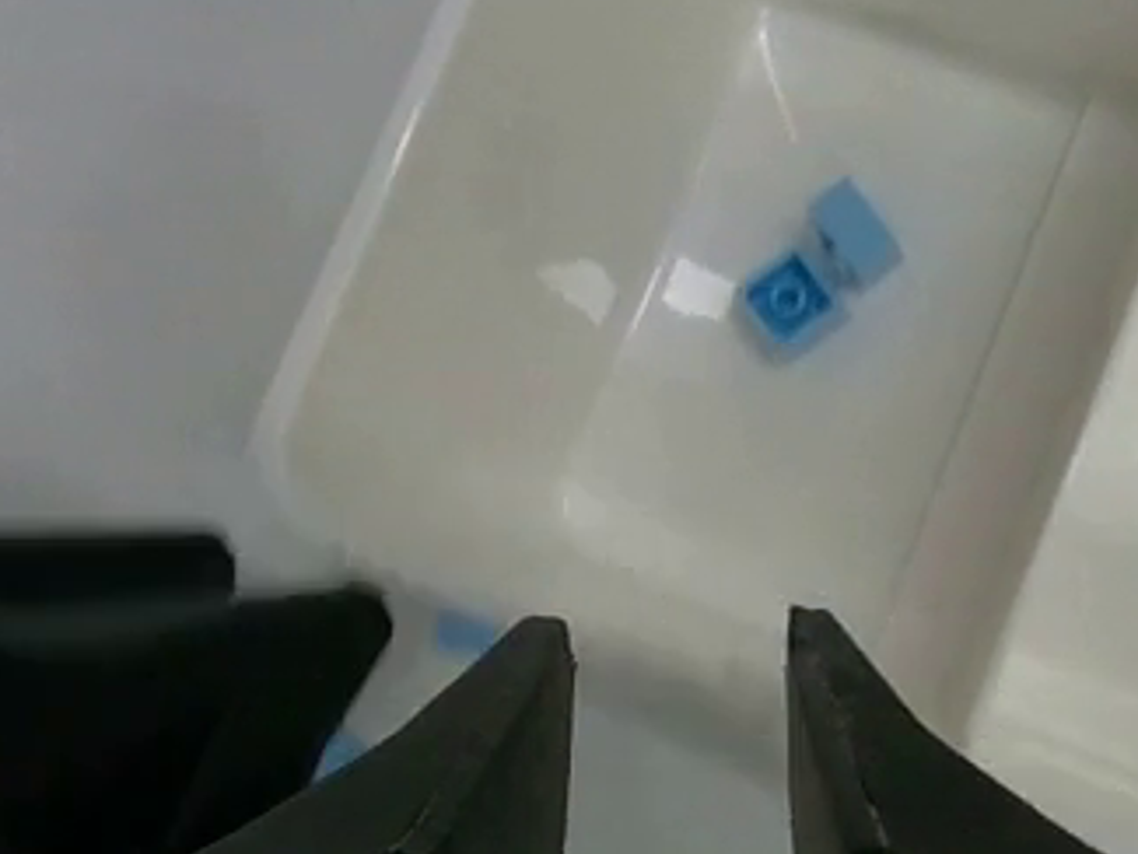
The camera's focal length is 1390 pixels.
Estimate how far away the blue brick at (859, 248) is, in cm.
26.5
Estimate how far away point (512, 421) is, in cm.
25.0
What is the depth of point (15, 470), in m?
0.302
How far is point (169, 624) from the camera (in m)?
0.190
